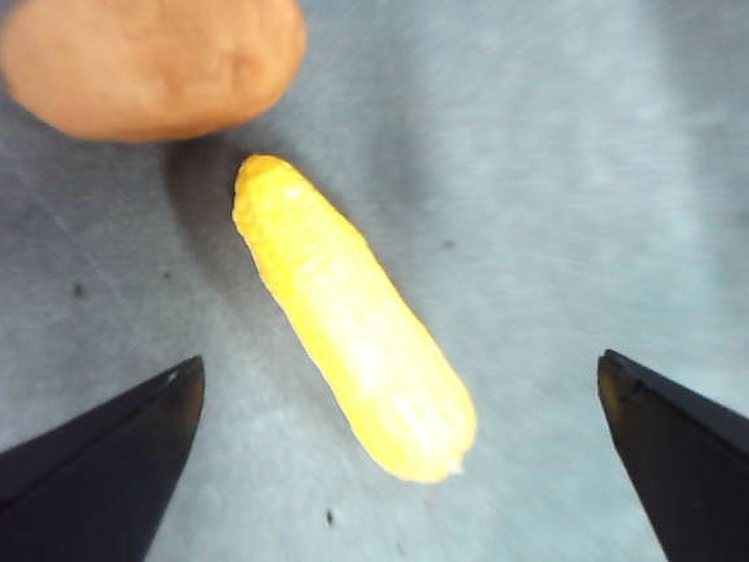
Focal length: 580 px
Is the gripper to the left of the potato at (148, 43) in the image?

No

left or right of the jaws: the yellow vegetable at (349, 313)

left

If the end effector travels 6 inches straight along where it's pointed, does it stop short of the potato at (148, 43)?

No

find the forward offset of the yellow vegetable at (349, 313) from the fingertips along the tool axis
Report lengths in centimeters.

6.7 centimeters along the approach axis.

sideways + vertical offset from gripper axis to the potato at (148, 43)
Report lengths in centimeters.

Go 7.4 centimeters to the left and 7.0 centimeters up.

